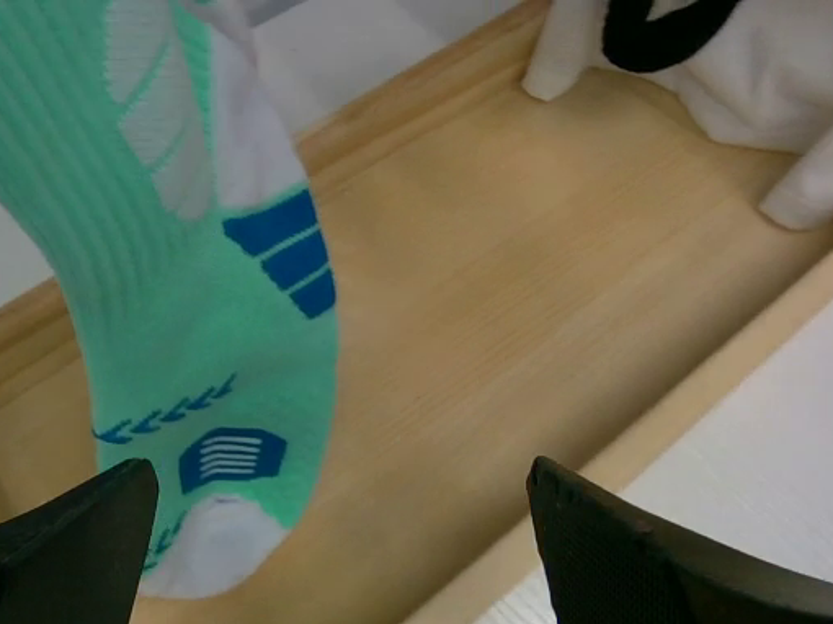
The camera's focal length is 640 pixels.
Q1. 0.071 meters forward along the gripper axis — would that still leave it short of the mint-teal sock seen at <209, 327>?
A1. No

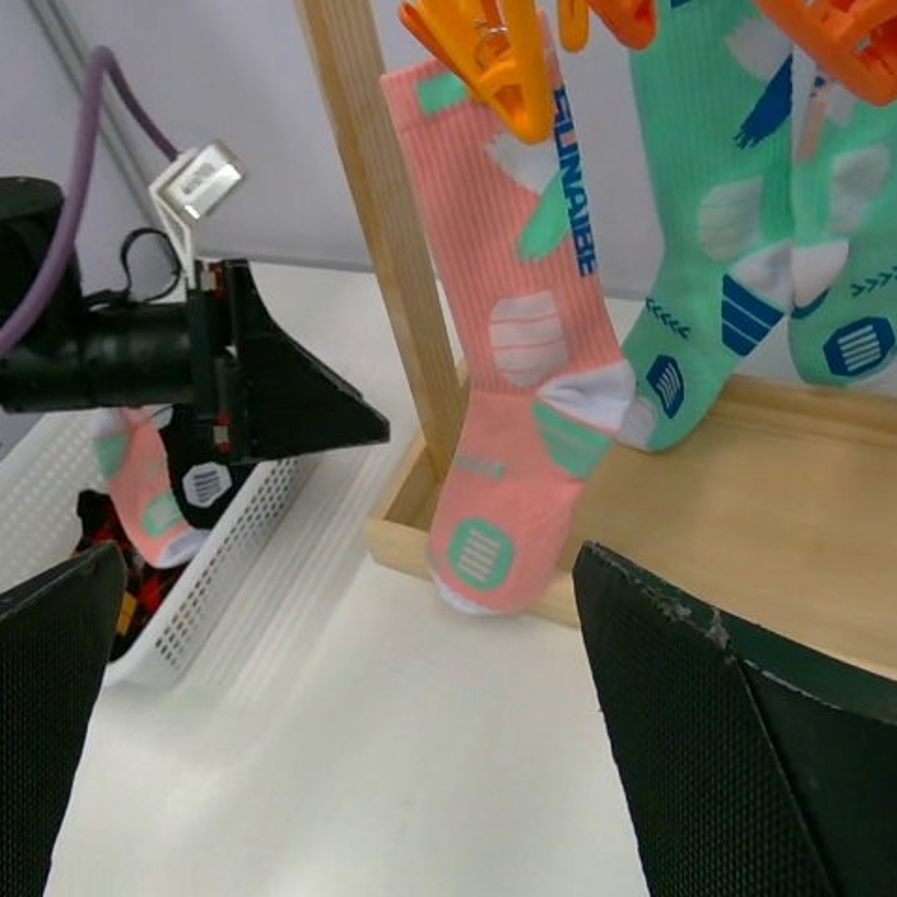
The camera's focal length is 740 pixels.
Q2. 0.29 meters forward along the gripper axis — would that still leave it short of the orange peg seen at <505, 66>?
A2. No

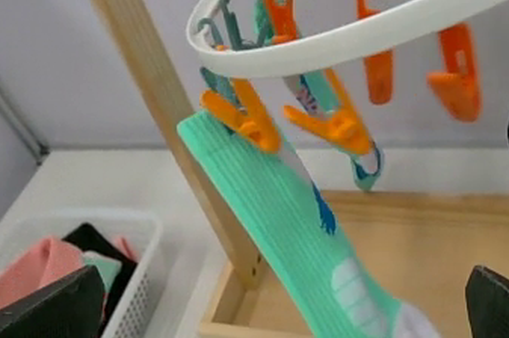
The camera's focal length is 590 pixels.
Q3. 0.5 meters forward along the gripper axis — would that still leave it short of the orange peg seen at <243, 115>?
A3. No

